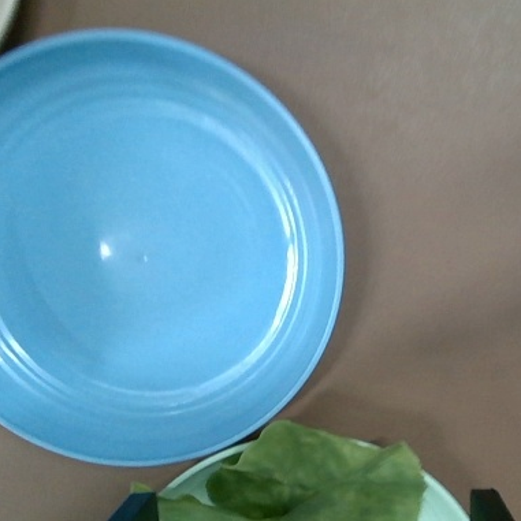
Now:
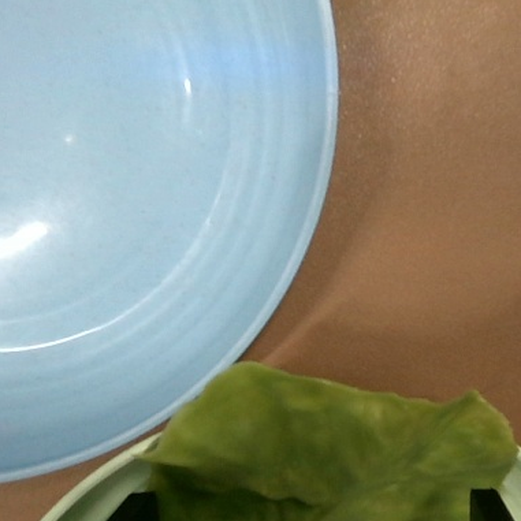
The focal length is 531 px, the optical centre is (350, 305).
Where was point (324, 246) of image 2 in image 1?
[329, 348]
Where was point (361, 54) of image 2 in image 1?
[360, 242]
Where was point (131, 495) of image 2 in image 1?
[212, 480]
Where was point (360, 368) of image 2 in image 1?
[344, 418]
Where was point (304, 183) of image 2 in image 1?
[320, 324]
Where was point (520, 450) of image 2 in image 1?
[426, 476]
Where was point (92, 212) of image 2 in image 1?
[202, 321]
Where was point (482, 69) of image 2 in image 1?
[429, 254]
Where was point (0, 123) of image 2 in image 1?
[157, 270]
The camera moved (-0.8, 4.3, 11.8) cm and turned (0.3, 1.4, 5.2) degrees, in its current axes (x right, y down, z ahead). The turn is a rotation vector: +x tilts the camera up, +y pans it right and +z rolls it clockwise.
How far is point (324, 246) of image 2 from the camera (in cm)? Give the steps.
Same point in image 1: (329, 348)
Lens distortion: small
Corrected for the turn = (329, 348) rotated by (-0.3, -1.4, -5.2) degrees = (320, 353)
Shift in y = 353 - 246 = 107 px
Pixels from centre = 353 - 305 = 48 px
Depth = (focal length · move down - pixels from centre · move ahead) / shift = (531 · 4.3 - 48 · 11.8) / 107 = (2283.3 - 566.4) / 107 = 1716.9 / 107 = 16.0 cm
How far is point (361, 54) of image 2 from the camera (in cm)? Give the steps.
Same point in image 1: (360, 242)
Lens distortion: small
Corrected for the turn = (360, 242) rotated by (-0.3, -1.4, -5.2) degrees = (341, 245)
Shift in y = 245 - 54 = 191 px
Pixels from centre = 245 - 305 = -60 px
Depth = (focal length · move down - pixels from centre · move ahead) / shift = (531 · 4.3 - (-60) · 11.8) / 191 = (2283.3 - (-708)) / 191 = 2991.3 / 191 = 15.7 cm
